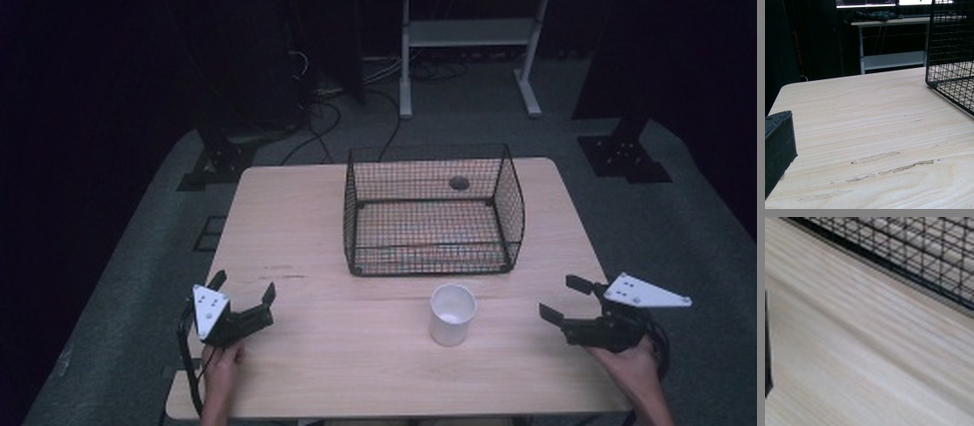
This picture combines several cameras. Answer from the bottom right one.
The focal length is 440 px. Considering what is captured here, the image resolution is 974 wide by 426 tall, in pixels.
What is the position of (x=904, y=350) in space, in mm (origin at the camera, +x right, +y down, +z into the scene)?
(19, 15, 236)

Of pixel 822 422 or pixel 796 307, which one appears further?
pixel 796 307

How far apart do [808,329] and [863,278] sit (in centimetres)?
5.3

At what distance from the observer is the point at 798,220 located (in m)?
0.33

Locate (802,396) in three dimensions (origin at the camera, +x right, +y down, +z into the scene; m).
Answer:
(-0.032, 0.036, 0.220)

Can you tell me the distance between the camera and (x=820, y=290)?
27.6cm

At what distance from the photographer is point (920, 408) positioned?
20.9 centimetres

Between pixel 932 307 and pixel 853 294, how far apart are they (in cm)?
4.9

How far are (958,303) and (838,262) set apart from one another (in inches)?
3.62

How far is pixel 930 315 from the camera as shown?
252 millimetres

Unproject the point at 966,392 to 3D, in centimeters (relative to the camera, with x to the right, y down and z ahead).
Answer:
(4.7, 3.4, 21.3)

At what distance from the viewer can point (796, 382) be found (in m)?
0.23

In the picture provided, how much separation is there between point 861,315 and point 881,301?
0.02 meters

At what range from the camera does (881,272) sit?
28.5 cm

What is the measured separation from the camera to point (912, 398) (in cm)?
21.3

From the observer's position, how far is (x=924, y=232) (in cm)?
30.7

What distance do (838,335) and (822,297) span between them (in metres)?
0.04

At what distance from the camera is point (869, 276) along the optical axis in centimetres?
28.2

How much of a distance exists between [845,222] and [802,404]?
0.16m
